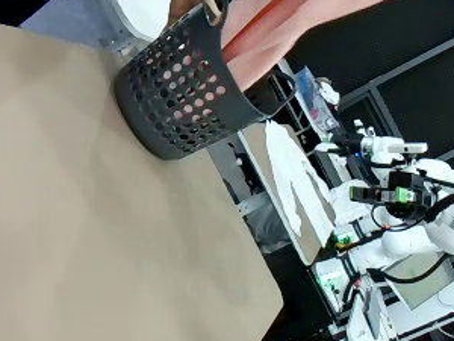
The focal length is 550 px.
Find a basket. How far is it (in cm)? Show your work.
Pixel: (180, 97)
Endpoints: (159, 37), (230, 133)
Apparent size = sqrt((230 - 159)^2 + (133 - 37)^2) = 119 px
Real size: about 19.5 cm
Depth = focal length * real size / apparent size = 550 * 19.5 / 119 = 90.1 cm
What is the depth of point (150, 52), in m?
0.854
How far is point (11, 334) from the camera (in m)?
0.458
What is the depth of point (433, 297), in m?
3.369
